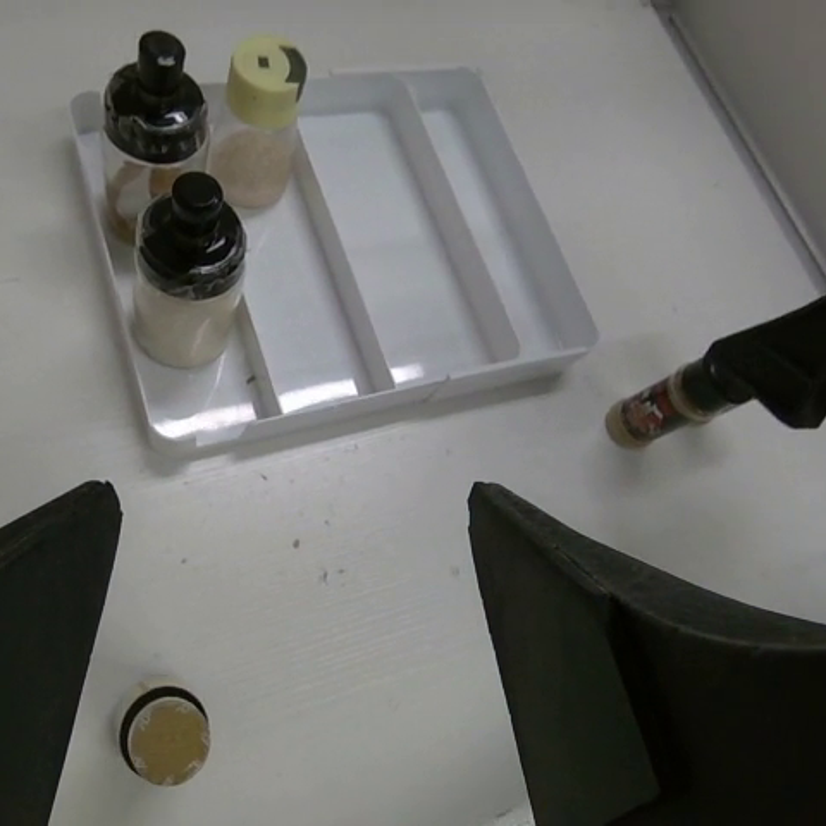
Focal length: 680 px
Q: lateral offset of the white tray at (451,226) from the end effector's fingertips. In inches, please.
right: 4.4 inches
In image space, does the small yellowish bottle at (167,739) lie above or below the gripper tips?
below
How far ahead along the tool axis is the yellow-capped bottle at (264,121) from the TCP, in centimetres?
33.3 centimetres
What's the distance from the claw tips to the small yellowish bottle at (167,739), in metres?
0.134 metres
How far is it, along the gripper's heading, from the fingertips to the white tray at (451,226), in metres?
0.368 metres
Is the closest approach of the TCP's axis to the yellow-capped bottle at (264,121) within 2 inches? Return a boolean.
false
